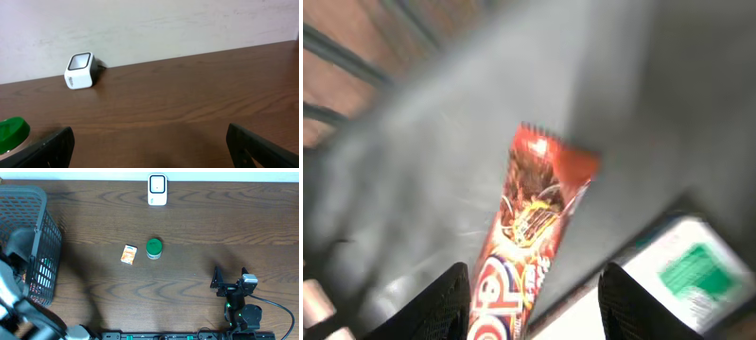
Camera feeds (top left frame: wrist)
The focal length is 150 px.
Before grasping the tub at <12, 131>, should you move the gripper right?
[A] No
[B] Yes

[A]

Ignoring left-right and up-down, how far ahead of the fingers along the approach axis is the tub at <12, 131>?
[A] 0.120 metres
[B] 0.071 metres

[A]

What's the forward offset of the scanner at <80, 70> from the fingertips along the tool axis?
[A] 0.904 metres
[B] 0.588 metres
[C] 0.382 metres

[C]

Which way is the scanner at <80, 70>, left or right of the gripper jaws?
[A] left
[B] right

[A]

